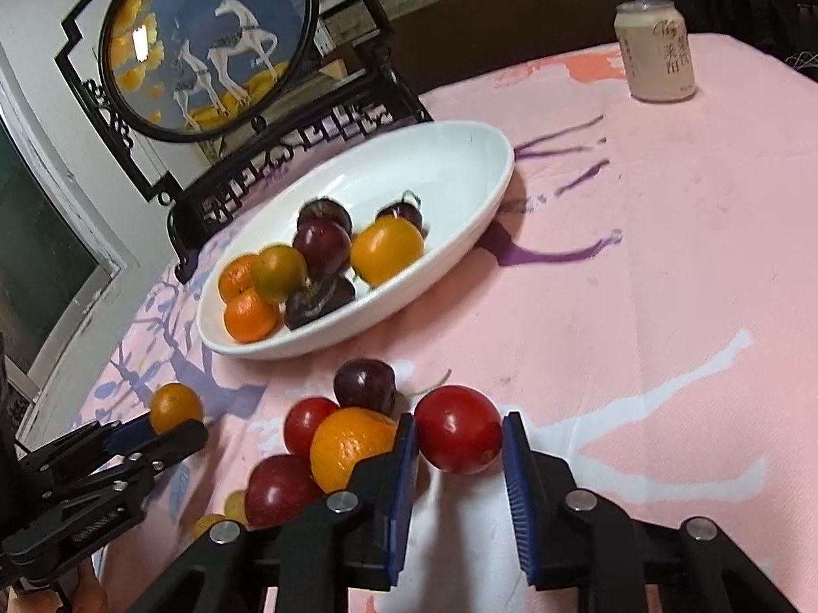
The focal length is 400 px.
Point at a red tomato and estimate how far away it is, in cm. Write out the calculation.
Location: (457, 428)
Endpoints: (452, 384), (467, 474)
Apparent size = √((467 − 452)² + (474 − 384)²) = 91 px
Physical size ≈ 2.9 cm
Distance from the camera = focal length × physical size ÷ apparent size = 400 × 2.9 ÷ 91 = 12.7 cm
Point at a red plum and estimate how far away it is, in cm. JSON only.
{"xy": [280, 489], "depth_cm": 12.9}
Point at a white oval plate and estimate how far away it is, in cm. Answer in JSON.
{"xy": [469, 172], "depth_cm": 27.7}
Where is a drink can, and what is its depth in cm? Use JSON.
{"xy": [657, 51], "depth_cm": 24.4}
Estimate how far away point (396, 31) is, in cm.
91.8
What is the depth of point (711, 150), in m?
0.207
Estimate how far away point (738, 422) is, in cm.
10.9
